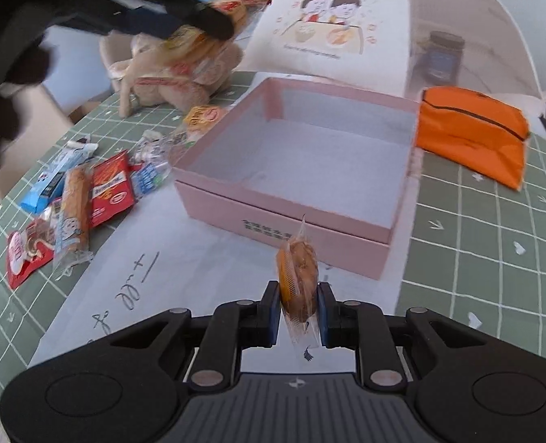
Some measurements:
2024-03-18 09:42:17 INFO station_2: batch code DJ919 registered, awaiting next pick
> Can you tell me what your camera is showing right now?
My black gripper is over a small orange-brown item in front of an open pink box, on a table with a green and white patterned covering, with colourful packets to the left and an orange pouch to the right.
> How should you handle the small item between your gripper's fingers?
Grip it gently so that it doesn't get crushed.
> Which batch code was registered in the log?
DJ919
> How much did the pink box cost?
I can't tell its price from a photo.
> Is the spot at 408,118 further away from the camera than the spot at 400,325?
yes
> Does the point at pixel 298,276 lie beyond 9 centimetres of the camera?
yes
